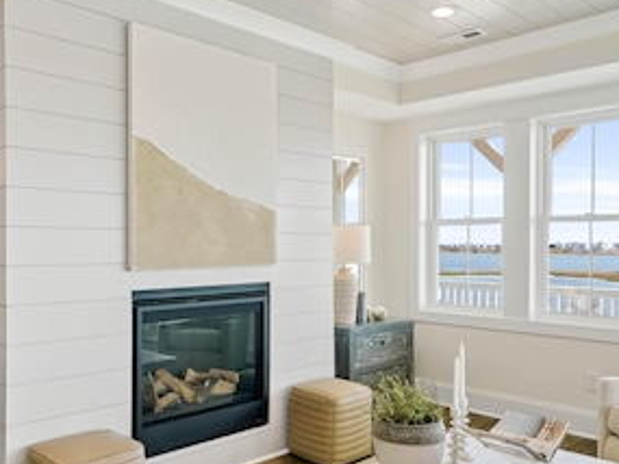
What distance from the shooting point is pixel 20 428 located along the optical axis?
264cm

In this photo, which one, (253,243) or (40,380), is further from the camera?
(253,243)

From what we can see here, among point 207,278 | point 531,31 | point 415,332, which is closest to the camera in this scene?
point 207,278

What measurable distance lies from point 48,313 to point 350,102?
2.88 metres

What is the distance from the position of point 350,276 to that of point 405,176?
1.29m

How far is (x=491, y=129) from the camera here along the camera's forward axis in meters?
4.93

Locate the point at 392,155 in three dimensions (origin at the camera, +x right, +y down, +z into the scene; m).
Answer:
(0.72, -0.67, 5.45)

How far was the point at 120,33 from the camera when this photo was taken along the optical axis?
10.0 ft

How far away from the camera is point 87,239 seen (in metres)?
2.91

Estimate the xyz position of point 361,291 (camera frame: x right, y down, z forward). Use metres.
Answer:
(0.42, 0.49, 4.93)

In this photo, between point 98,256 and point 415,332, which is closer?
point 98,256

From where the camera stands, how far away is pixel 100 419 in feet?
9.57

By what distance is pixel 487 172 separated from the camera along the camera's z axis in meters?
4.99

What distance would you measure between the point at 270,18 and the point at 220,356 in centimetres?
204

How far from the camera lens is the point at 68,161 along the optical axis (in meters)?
2.85

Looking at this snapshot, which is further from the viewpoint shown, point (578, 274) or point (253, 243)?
point (578, 274)

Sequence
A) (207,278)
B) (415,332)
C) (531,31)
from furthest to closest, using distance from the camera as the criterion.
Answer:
(415,332) → (531,31) → (207,278)

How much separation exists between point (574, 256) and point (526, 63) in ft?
4.67

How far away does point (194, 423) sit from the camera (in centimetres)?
331

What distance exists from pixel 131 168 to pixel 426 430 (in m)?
1.90

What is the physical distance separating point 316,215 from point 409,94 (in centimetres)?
139

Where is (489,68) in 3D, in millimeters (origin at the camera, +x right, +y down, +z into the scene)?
(1255, -1138, 4363)

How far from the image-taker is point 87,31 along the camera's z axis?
2.93m
